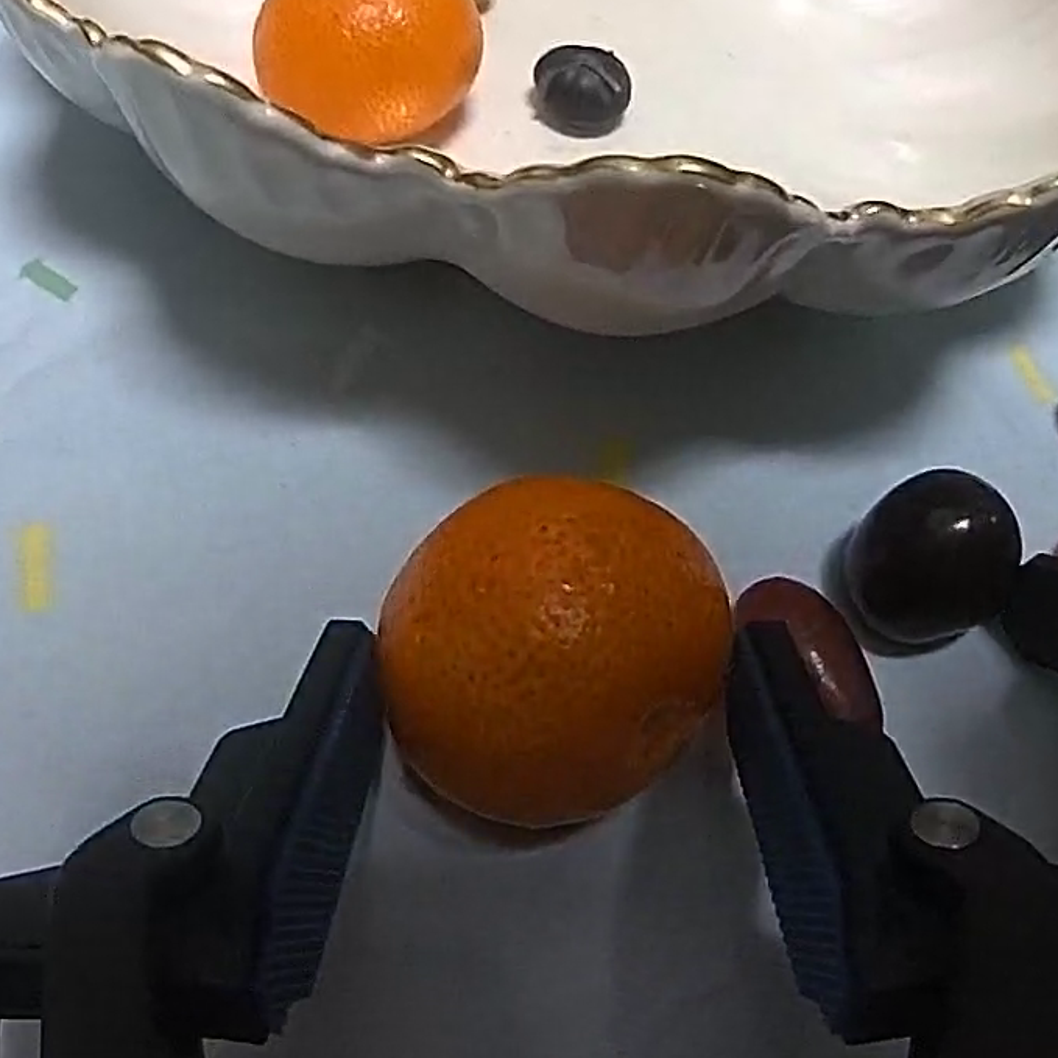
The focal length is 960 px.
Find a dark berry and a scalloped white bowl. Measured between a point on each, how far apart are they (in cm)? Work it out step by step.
Dark berry: at (585, 89), depth ≈ 19.4 cm
Scalloped white bowl: at (896, 75), depth ≈ 23.4 cm
Offset across the image ≈ 8.8 cm
Depth offset = 23.4 - 19.4 = 4.0 cm
Straight-line distance = √(offset across the image² + depth offset²) = √(8.8² + 4.0²) = 9.7 cm
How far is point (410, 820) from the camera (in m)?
0.12
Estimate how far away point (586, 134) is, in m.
0.20
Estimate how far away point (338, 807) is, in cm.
9.1
